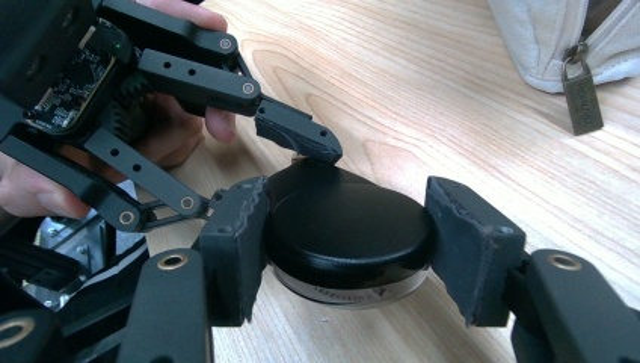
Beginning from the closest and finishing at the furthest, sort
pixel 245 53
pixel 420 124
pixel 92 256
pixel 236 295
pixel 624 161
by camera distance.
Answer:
pixel 236 295, pixel 624 161, pixel 420 124, pixel 245 53, pixel 92 256

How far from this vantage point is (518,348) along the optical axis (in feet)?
0.216

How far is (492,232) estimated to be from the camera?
6.6 centimetres

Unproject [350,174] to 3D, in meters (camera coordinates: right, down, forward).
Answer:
(0.013, -0.003, 0.135)

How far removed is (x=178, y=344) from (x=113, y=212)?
0.099m

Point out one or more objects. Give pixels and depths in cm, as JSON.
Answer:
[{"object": "round black compact", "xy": [347, 230], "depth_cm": 8.5}]

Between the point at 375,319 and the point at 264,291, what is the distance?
0.049 m

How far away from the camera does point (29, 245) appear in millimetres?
1131

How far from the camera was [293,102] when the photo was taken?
20.5 centimetres

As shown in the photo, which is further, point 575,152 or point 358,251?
point 575,152

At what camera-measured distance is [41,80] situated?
0.118 metres

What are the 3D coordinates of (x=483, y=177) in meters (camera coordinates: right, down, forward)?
(0.066, -0.001, 0.131)

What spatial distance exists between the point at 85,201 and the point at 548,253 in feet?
0.483

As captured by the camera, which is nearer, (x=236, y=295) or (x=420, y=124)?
(x=236, y=295)

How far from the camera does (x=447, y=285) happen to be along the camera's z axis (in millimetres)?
81

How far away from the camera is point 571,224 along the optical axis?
110 millimetres

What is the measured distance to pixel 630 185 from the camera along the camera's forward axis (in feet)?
0.362

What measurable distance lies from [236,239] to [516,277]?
57 mm
